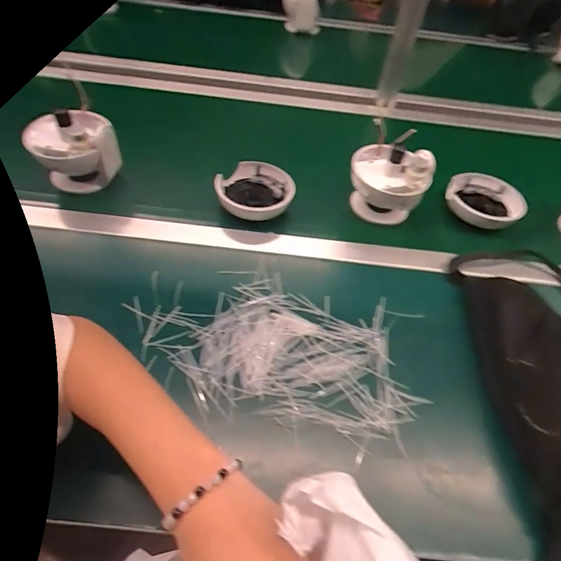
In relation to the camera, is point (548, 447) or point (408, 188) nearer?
point (548, 447)

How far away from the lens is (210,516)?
0.226 m

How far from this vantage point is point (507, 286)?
497mm

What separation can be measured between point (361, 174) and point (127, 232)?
0.363 metres

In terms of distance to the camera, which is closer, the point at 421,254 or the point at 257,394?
the point at 257,394

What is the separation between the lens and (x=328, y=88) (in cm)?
90.8

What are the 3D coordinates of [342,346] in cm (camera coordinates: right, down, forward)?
(7.6, 8.1, 48.1)

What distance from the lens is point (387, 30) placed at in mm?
1254

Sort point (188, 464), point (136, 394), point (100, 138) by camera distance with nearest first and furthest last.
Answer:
1. point (188, 464)
2. point (136, 394)
3. point (100, 138)

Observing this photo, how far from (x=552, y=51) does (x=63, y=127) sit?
1436 mm

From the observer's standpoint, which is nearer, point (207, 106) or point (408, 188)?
point (408, 188)

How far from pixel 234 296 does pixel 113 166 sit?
302 mm

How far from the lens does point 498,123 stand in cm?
89.1

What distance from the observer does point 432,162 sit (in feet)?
1.981

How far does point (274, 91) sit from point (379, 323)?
24.94 inches

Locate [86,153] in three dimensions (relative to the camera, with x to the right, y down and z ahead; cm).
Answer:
(-28.0, -18.4, 56.9)

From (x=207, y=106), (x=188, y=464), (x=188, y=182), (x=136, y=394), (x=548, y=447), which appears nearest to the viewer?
(x=188, y=464)

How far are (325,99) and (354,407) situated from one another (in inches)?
27.98

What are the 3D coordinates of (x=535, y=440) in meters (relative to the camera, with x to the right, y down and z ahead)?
(0.268, 0.168, 0.413)

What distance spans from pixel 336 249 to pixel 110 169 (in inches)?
14.72

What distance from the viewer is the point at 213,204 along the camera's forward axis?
3.381 feet

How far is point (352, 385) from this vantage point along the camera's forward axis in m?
0.448

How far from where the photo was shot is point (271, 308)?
1.659 feet
